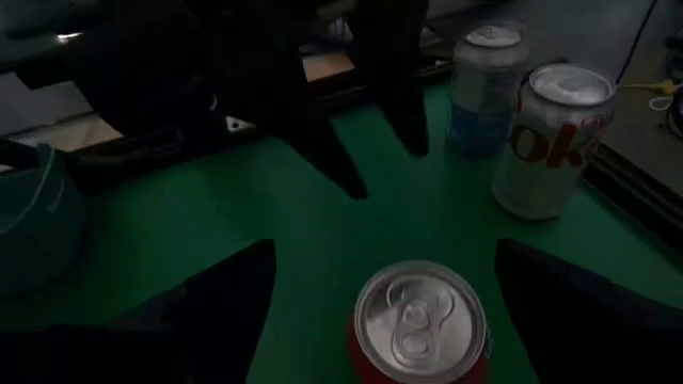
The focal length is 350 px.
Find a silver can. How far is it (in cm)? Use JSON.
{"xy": [492, 51], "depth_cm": 31.3}
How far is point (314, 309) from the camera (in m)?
0.293
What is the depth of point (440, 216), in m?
0.343
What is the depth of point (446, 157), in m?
0.396
